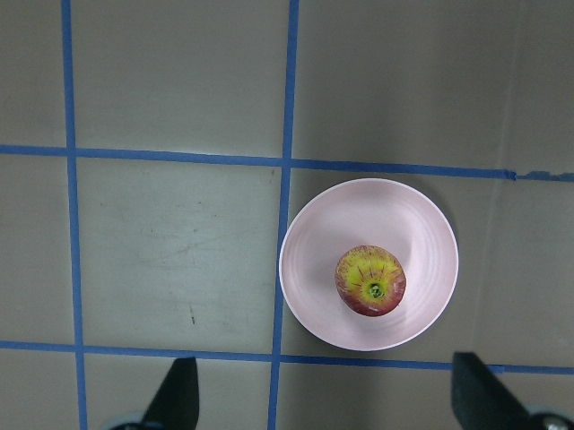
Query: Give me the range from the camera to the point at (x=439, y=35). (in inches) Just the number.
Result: 17
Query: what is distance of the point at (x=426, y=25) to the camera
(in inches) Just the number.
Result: 17
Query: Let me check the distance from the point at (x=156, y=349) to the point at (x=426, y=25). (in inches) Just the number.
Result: 19
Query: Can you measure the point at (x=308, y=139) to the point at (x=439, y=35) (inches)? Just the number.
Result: 7
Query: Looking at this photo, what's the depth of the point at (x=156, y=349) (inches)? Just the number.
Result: 20
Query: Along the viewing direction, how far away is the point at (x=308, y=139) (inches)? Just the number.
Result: 18
